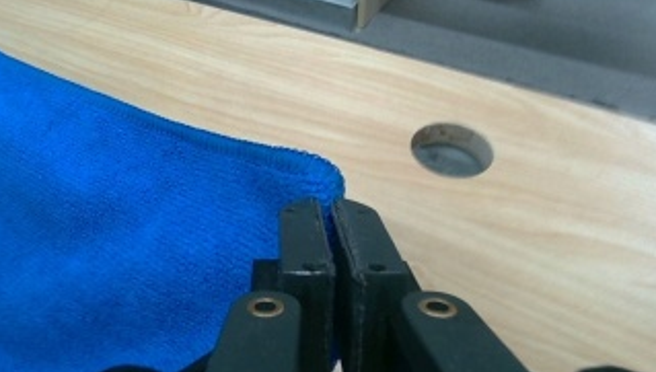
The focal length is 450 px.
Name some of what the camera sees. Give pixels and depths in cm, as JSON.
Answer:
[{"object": "cloth", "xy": [38, 239], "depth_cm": 18.1}]

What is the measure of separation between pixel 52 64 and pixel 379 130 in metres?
0.267

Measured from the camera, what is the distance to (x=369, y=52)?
1.185 feet

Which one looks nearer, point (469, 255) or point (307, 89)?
point (469, 255)

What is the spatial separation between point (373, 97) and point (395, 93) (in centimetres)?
1.7

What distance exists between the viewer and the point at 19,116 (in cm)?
20.3

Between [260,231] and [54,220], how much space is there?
0.099 m

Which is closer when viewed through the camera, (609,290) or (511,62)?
(609,290)

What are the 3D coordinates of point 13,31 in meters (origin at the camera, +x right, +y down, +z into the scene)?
(-0.281, -0.138, 0.378)

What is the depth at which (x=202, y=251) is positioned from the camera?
16.0 centimetres

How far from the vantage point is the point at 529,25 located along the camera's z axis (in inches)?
59.94

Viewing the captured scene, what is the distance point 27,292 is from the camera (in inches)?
6.73

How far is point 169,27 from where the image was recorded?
386mm

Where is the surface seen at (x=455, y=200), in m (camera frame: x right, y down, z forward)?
(0.071, 0.008, 0.260)

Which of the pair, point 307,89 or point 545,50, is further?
point 545,50

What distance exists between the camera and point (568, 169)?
0.279 m

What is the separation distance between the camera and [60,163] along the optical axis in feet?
0.622

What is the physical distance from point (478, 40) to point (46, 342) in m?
1.516
